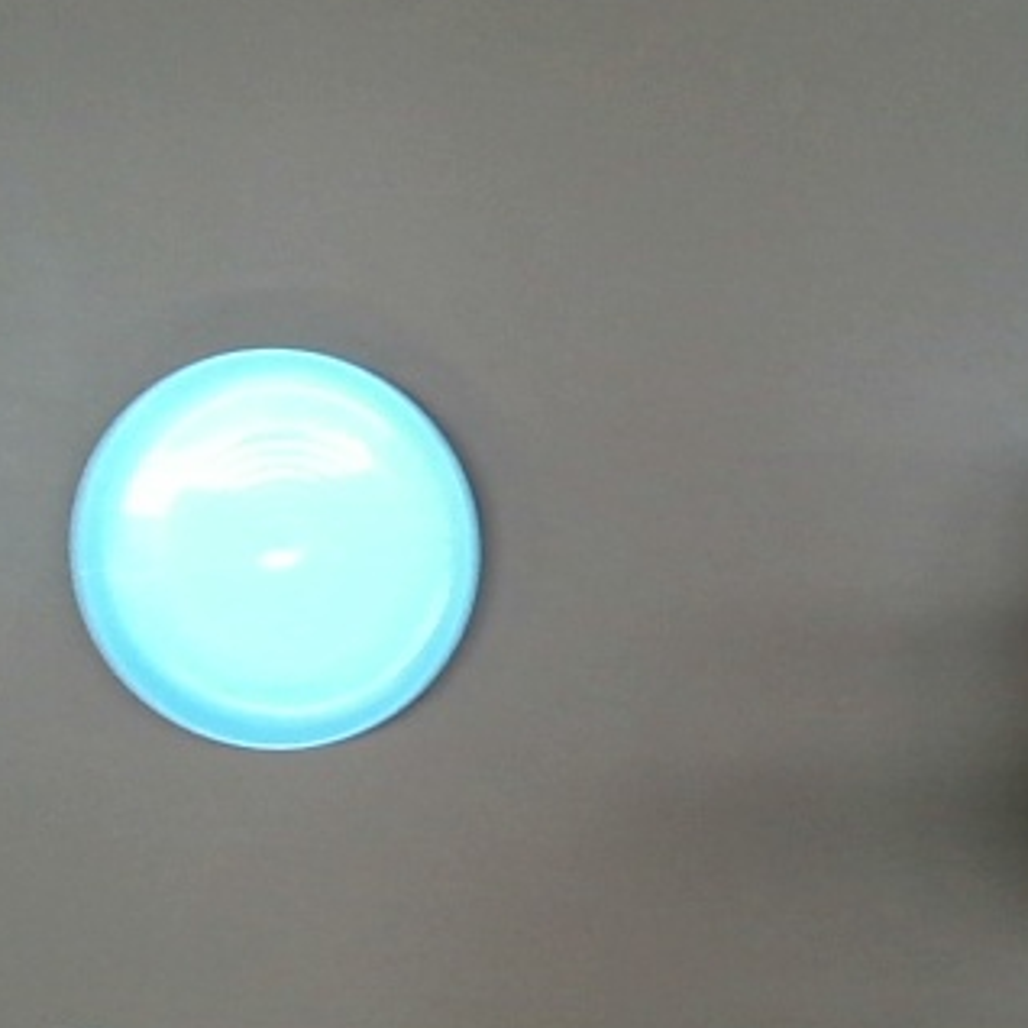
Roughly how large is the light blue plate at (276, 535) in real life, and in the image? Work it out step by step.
Physical span ~ 18.8 cm
Edges: (72, 549), (476, 549)
Span in the image = 476 - 72 = 404 px
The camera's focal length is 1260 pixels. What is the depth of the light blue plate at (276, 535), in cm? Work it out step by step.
Distance from the camera = focal length * physical span / span in the image = 1260 * 18.8 / 404 = 58.6 cm
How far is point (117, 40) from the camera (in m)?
0.576
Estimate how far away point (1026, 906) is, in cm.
62.3
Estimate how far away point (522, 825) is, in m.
0.613
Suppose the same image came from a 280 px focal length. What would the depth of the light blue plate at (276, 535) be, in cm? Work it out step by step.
Distance from the camera = focal length * physical span / span in the image = 280 * 18.8 / 404 = 13.0 cm
